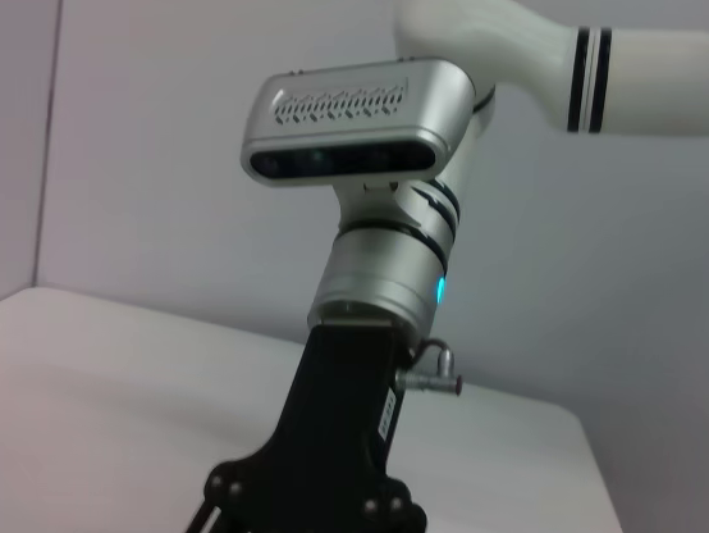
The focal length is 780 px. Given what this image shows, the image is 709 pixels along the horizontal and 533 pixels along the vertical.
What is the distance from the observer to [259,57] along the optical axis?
2.487ft

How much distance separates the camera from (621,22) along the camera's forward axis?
0.732 m

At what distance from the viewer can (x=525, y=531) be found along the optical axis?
0.568 meters

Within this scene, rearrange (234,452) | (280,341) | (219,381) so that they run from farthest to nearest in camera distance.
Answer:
(280,341), (219,381), (234,452)

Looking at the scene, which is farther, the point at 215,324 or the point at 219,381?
the point at 215,324

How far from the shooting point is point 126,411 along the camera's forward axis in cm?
61.5

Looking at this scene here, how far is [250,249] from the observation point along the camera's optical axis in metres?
0.808

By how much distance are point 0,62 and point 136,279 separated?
0.249 meters

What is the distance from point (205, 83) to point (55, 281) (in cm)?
26.3

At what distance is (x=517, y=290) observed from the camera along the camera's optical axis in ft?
2.636

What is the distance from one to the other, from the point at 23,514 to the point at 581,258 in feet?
1.822

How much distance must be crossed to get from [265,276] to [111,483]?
1.081 feet

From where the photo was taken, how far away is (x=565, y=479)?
658 millimetres

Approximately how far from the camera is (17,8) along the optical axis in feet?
2.246

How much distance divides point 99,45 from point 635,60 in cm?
52.2

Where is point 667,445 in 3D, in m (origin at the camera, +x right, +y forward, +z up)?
(0.335, 0.838, -0.192)

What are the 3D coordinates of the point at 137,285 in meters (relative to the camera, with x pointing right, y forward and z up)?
(-0.227, 0.824, -0.020)

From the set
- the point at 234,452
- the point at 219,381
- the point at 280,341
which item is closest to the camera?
the point at 234,452

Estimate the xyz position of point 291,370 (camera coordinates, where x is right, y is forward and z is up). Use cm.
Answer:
(-6.1, 75.2, -10.1)

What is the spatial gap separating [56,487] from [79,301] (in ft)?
1.114

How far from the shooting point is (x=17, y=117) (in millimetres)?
725

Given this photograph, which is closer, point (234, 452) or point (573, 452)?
point (234, 452)
